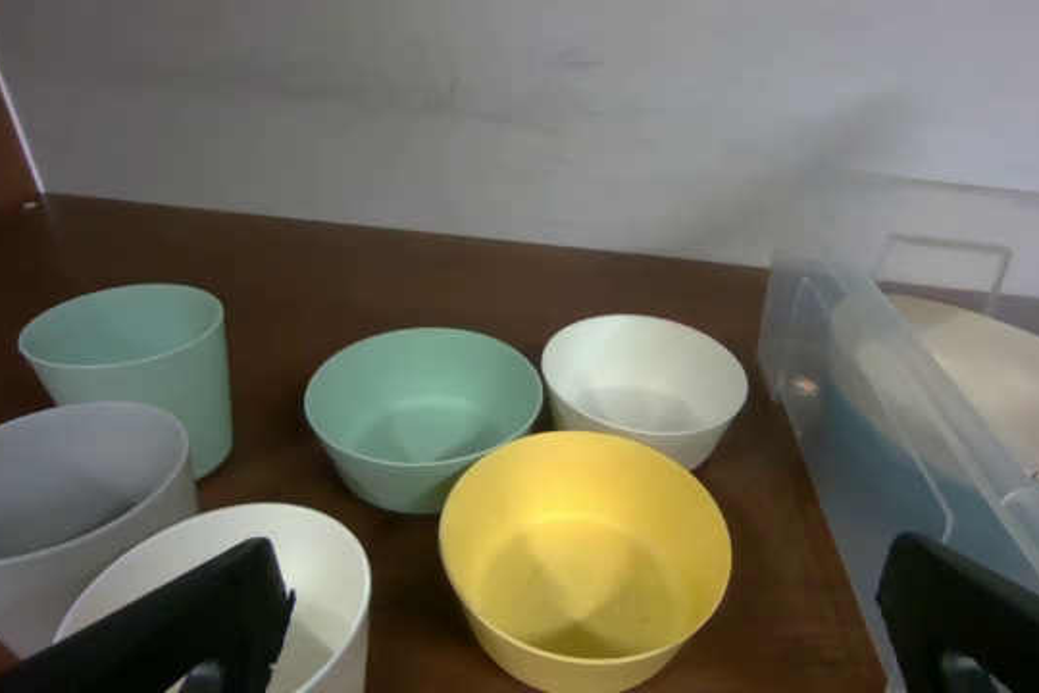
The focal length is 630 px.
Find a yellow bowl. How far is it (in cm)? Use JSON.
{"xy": [582, 526], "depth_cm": 30.7}
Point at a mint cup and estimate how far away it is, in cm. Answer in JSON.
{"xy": [124, 345], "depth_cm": 31.2}
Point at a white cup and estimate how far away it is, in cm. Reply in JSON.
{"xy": [81, 468], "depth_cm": 23.9}
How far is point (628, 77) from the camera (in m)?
0.540
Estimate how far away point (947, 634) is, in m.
0.080
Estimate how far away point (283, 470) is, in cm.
33.1
